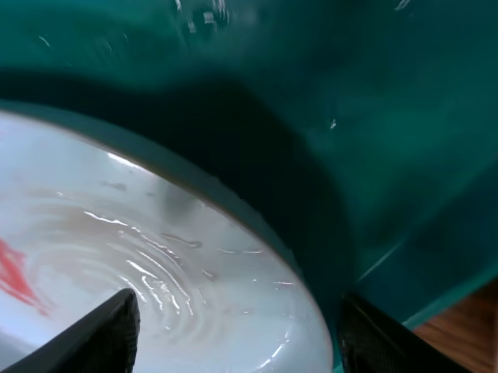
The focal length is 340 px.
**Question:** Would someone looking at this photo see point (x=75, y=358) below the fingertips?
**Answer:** Yep

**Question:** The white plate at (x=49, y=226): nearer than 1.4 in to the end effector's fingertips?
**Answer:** Nope

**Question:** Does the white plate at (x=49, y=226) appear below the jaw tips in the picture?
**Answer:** Nope

